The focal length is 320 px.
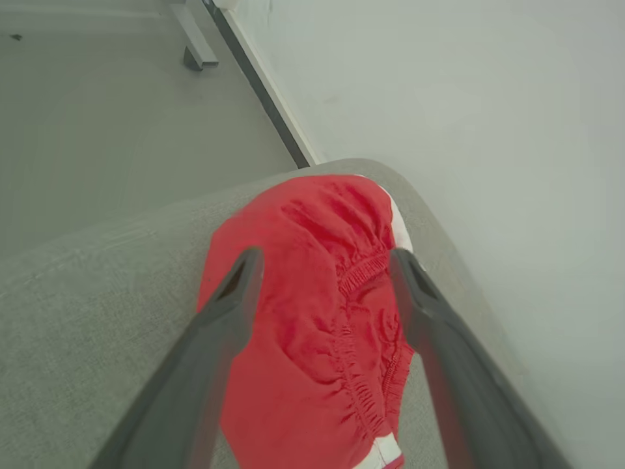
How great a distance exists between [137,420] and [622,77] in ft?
1.875

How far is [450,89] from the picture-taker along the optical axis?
1.642ft

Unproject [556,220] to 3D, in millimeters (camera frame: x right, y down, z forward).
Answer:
(367, -21, 460)

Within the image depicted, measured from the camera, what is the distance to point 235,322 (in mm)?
79

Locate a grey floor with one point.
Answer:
(61, 98)

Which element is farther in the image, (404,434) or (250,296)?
(404,434)

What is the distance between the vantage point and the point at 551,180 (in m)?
0.451

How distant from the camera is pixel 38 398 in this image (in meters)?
0.150

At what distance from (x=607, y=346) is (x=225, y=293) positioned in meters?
0.633

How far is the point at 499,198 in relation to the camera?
50.1 cm

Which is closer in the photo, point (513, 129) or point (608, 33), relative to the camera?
point (608, 33)

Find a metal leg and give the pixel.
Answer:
(194, 46)

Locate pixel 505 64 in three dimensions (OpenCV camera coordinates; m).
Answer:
(0.277, -0.243, 0.446)

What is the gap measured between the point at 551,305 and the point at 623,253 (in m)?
0.126

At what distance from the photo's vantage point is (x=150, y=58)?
0.651m

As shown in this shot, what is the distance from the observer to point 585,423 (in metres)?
0.508

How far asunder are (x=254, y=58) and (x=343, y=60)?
24.8 cm

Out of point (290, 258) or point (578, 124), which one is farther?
point (578, 124)

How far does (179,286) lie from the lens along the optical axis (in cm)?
20.9
